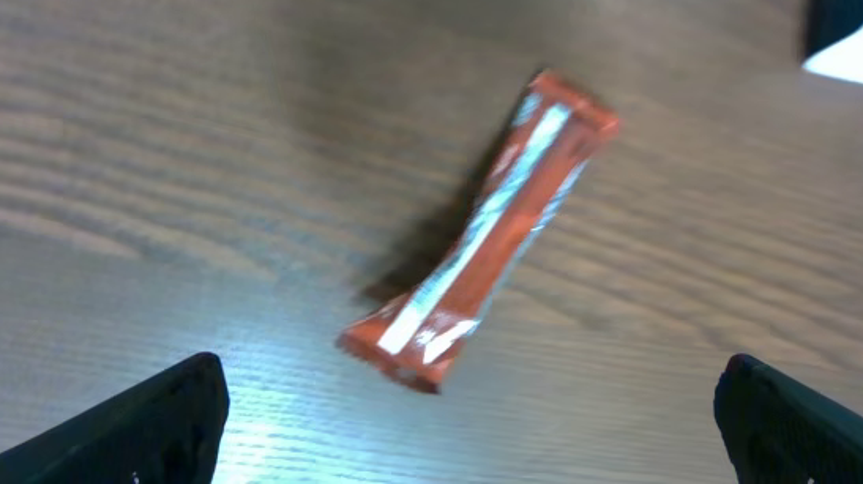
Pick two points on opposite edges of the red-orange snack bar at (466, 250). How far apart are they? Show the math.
Actual size ≈ 17.4 cm
Edge pixels: (384, 371), (576, 90)
Apparent size = √((576 − 384)² + (371 − 90)²) = 340 px
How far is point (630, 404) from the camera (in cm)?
29.0
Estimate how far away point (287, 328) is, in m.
0.247
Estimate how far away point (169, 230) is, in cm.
23.5
